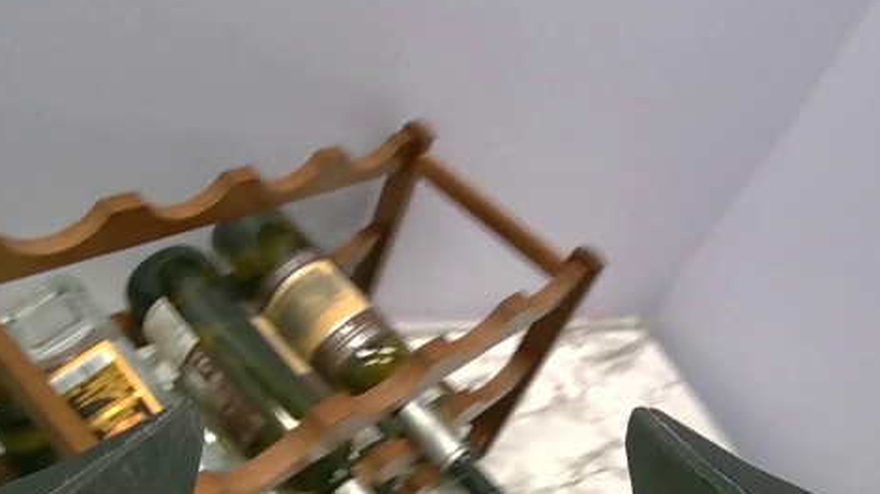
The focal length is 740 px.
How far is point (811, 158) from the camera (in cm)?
89.3
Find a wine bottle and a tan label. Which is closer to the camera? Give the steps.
Wine bottle: pixel (79, 348), depth ≈ 46.7 cm
Tan label: pixel (317, 298), depth ≈ 58.3 cm
Depths: 46.7 < 58.3
Answer: wine bottle
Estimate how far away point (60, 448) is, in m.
0.36
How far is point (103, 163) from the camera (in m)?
0.62
